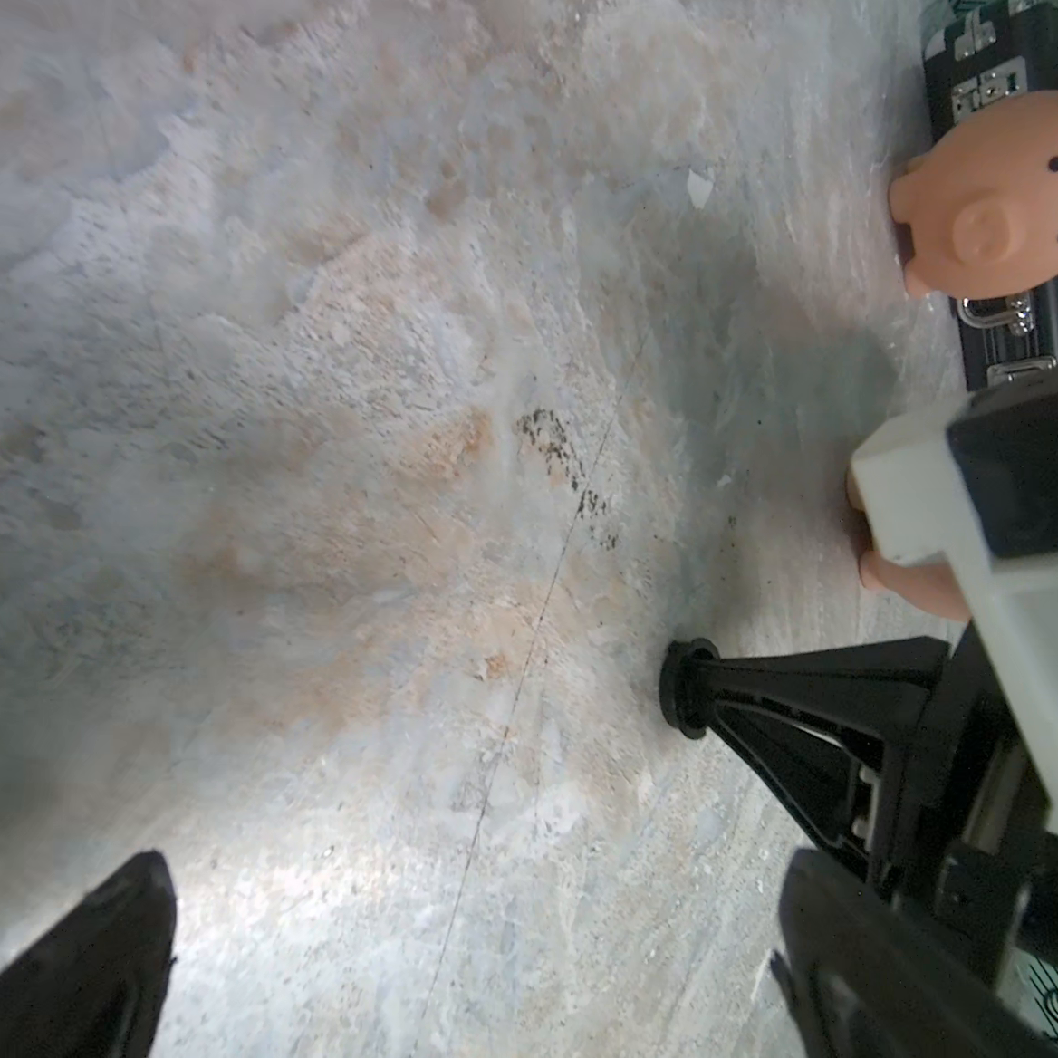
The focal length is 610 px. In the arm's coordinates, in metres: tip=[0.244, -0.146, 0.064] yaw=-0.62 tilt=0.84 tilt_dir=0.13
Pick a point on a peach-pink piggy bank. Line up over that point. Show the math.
Peach-pink piggy bank: at (1010, 203)
Where the gripper would land: (316, 774)
Gap right in the image ≈ 0.382 m
Gap up in the image ≈ 0.234 m
Image right, in the arm's axes = (cos(yaw), sin(yaw)) = (cos(-0.62), sin(-0.62)) = (0.814, -0.581)
Image up, in the arm's axes = (-sin(yaw), cos(yaw)) = (0.581, 0.814)
Move = gap right × image right + gap up × image up = 0.382 × (0.814, -0.581) + 0.234 × (0.581, 0.814) = (0.447, -0.031) m
New position = tip + move = (0.244, -0.146) + (0.447, -0.031) = (0.691, -0.177) m
Length of the move = √(0.447² + (-0.031)²) = 0.448 m
Already lined up (within 0.02 m)? 0.448 ≥ 0.02, so no
